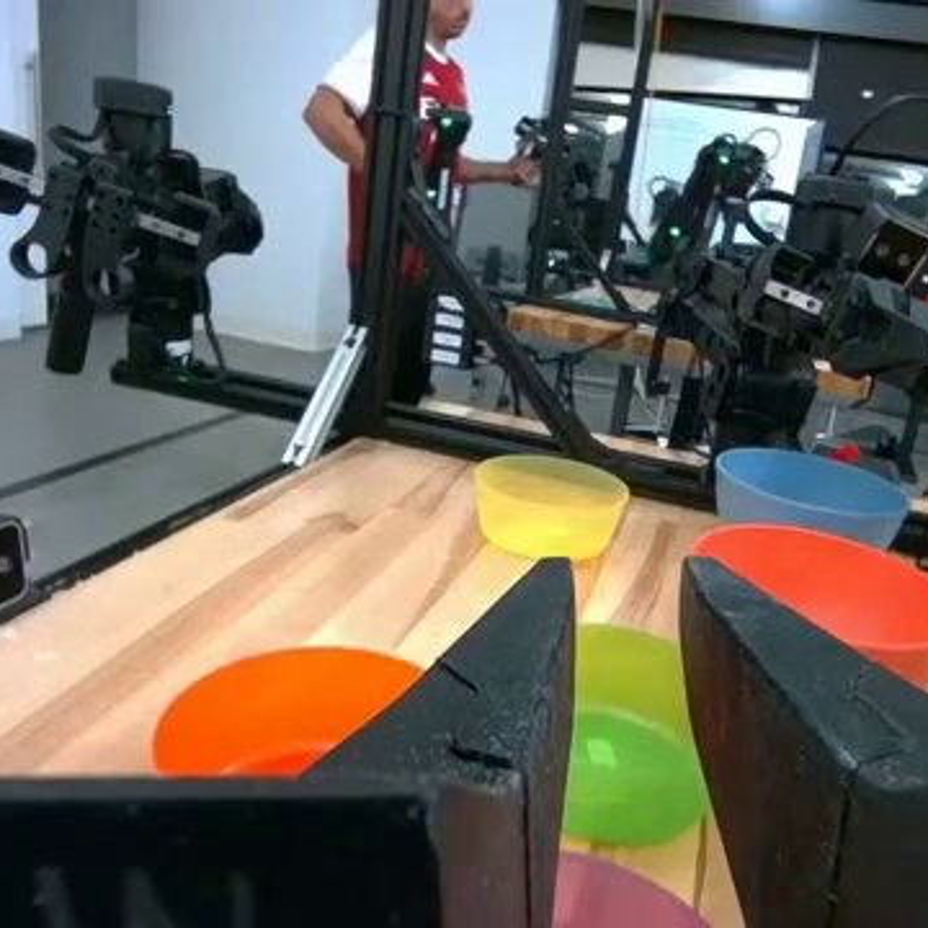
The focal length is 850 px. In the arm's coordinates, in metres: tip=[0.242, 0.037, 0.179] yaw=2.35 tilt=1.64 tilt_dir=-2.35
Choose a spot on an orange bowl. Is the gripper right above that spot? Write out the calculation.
Orange bowl: pixel (256, 720)
Going straight down, the gripper lands: below the picture
Gap right in the picture ~ -0.114 m
Gap up in the picture ~ 0.209 m
Picture right, in the arm's axes = (cos(yaw), sin(yaw)) = (cos(2.35), sin(2.35)) = (-0.703, 0.711)
Picture up, in the arm's axes = (-sin(yaw), cos(yaw)) = (-0.711, -0.703)
Move = gap right * picture right + gap up * picture up = -0.114 * (-0.703, 0.711) + 0.209 * (-0.711, -0.703) = (-0.068, -0.228) m
Target = tip + move = (0.242, 0.037) + (-0.068, -0.228) = (0.174, -0.191) m
Distance to move = sqrt((-0.068)**2 + (-0.228)**2) = 0.238 m
Lined up (within 0.02 m)? 0.238 >= 0.02, so no
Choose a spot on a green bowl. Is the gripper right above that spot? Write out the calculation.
Green bowl: pixel (635, 800)
Going straight down, the gripper lands: below the picture
Gap right in the picture ~ 0.052 m
Gap up in the picture ~ 0.214 m
Picture right, in the arm's axes = (cos(yaw), sin(yaw)) = (cos(2.35), sin(2.35)) = (-0.703, 0.711)
Picture up, in the arm's axes = (-sin(yaw), cos(yaw)) = (-0.711, -0.703)
Move = gap right * picture right + gap up * picture up = 0.052 * (-0.703, 0.711) + 0.214 * (-0.711, -0.703) = (-0.189, -0.113) m
Target = tip + move = (0.242, 0.037) + (-0.189, -0.113) = (0.053, -0.076) m
Distance to move = sqrt((-0.189)**2 + (-0.113)**2) = 0.220 m
Lined up (within 0.02 m)? 0.220 >= 0.02, so no
